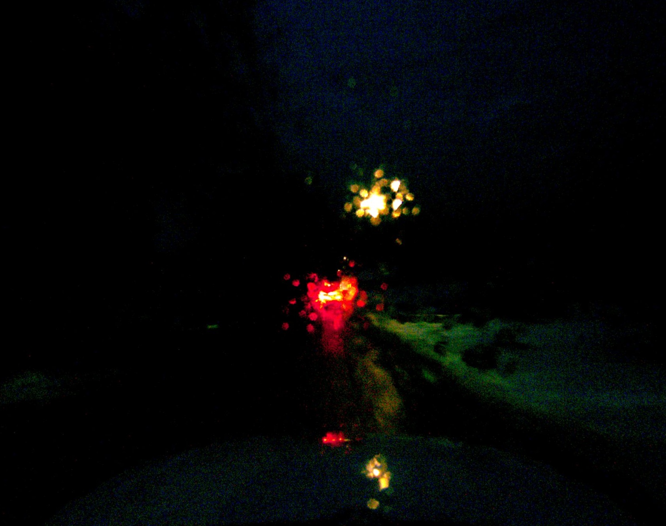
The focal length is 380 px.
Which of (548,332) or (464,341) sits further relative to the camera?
(548,332)

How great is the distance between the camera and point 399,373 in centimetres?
692

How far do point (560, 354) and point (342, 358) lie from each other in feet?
14.5

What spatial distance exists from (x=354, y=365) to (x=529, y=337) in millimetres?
5198

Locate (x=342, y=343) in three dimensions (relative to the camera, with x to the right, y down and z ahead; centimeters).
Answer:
(27, 229, 1095)

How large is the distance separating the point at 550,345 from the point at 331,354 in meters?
5.10

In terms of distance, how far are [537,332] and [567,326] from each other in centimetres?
171

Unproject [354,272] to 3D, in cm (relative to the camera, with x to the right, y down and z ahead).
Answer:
(398, 169, 7247)

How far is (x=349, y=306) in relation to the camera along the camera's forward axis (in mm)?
72158

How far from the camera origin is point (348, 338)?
39.1 feet

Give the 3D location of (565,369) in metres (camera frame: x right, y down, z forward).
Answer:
(3.79, 1.71, 6.17)

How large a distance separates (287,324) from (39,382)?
11.3 meters

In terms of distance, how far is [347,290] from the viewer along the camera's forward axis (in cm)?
7236

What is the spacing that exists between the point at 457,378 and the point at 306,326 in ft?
33.1

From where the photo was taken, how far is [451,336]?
11.3 meters

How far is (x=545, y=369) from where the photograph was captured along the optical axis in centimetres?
622

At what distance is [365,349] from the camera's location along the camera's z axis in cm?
961

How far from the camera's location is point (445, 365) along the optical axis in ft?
23.4

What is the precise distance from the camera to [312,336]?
1228 centimetres
